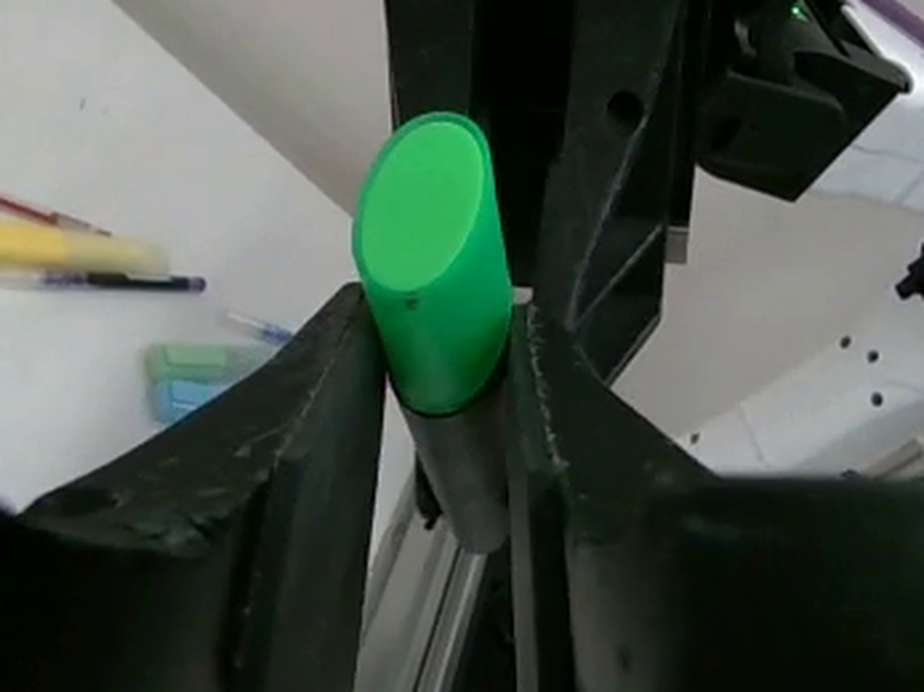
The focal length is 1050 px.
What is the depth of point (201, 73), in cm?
89.7
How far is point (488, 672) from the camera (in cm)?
62.9
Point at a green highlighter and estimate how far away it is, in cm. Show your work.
Location: (427, 222)
Opposite edges: (384, 343), (508, 324)
Size in the image = √((508 - 384)² + (343 - 324)²) = 125 px
Physical size ≈ 1.6 cm
Distance = focal length × physical size / size in the image = 1050 × 1.6 / 125 = 13.4 cm
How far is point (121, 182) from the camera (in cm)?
69.4
